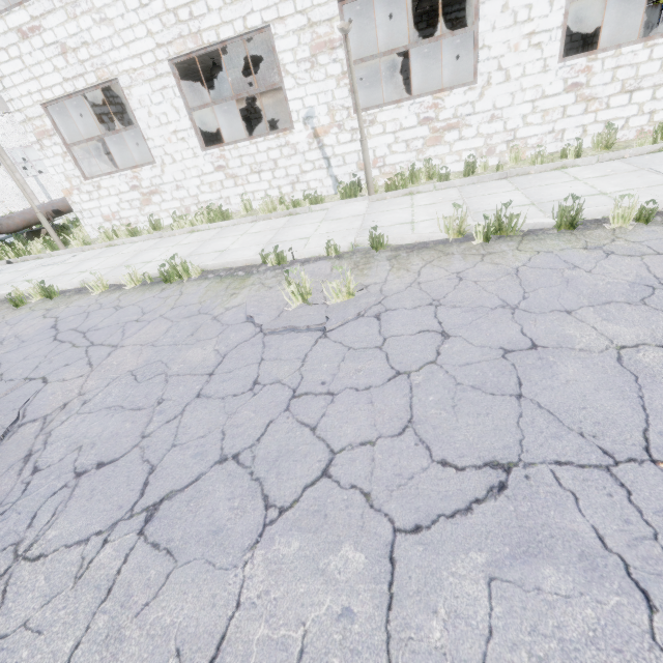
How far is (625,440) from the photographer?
2.03m

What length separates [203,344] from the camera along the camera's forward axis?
13.4 ft

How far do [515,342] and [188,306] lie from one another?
14.7ft

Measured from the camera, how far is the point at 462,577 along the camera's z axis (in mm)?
1647

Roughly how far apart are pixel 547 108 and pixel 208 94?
16135mm

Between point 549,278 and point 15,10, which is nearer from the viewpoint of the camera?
point 549,278

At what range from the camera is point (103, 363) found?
4.23 m

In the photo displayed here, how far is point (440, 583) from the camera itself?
64.8 inches

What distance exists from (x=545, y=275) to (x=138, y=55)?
10.9m

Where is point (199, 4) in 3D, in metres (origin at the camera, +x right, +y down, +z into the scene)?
(-3.07, -7.59, 7.70)

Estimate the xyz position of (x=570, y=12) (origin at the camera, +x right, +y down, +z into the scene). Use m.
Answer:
(9.35, -12.47, 12.98)

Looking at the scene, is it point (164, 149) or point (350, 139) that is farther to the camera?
point (164, 149)

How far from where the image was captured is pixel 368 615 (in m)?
1.60

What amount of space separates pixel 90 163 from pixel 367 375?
14253 mm

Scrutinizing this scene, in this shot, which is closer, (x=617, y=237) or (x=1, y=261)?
(x=617, y=237)

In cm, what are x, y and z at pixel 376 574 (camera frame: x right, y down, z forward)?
(24, 127, 174)

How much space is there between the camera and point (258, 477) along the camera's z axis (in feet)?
7.77

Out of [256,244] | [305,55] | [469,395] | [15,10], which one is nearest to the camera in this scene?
[469,395]

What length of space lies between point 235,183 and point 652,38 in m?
10.0

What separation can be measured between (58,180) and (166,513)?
1332 cm

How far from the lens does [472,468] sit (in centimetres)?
209

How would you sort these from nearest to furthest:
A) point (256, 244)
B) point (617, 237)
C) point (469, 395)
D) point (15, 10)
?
1. point (469, 395)
2. point (617, 237)
3. point (256, 244)
4. point (15, 10)

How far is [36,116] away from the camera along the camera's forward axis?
9.90 metres
